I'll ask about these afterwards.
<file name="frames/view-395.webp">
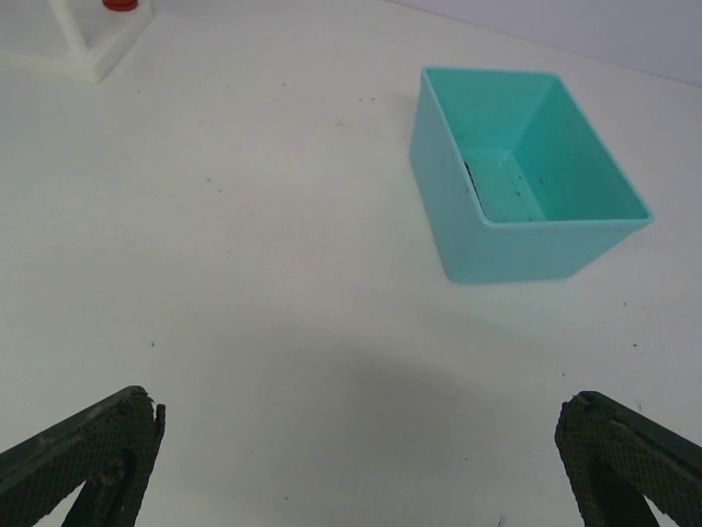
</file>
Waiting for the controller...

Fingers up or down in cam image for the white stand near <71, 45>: up
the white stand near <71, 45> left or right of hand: left
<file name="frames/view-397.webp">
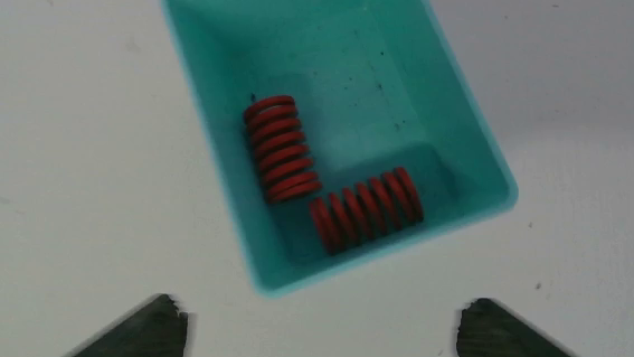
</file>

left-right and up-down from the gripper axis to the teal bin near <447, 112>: 6 cm right and 1 cm up
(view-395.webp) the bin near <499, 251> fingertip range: 18 cm
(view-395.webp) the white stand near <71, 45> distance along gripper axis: 31 cm
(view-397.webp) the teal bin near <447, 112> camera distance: 20 cm
